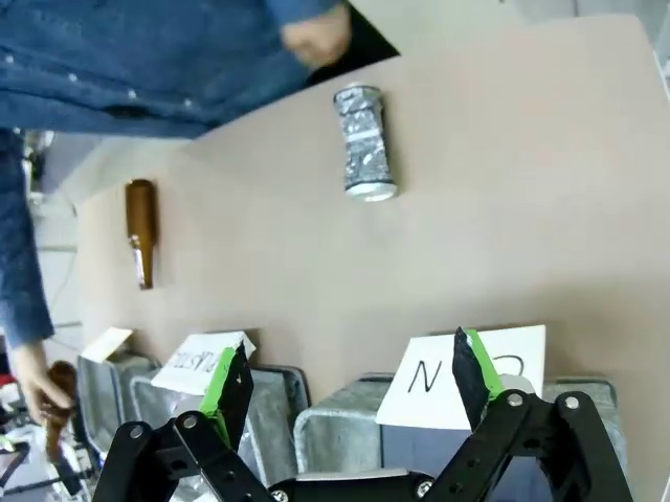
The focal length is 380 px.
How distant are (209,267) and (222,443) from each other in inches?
18.99

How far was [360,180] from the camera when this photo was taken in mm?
347

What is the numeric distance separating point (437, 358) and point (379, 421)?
7.4 cm

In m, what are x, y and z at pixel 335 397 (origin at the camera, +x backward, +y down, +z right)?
(-0.346, 0.132, 0.001)

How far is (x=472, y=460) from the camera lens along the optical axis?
74 mm

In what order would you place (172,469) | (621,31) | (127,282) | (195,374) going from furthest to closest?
(127,282), (195,374), (621,31), (172,469)

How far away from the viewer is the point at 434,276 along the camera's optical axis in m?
0.360

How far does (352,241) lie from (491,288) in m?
0.156

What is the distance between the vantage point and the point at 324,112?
42.7 cm

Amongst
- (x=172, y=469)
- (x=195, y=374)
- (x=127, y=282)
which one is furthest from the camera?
(x=127, y=282)

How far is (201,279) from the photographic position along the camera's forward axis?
0.554 m

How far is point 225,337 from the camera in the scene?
1.556ft

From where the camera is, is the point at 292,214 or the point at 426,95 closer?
the point at 426,95

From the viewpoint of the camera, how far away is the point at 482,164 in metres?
0.331

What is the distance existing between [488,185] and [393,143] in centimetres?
10.9

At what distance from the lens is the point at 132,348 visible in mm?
690

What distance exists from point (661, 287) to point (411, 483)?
31.3cm

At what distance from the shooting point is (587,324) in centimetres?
28.0

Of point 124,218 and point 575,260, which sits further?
point 124,218

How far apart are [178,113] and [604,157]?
501mm

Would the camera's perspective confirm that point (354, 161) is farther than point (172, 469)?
Yes

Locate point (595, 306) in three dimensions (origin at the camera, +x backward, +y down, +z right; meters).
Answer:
(-0.276, 0.042, 0.226)

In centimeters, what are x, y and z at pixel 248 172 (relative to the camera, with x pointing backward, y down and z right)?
(-49.4, -11.6, -11.5)
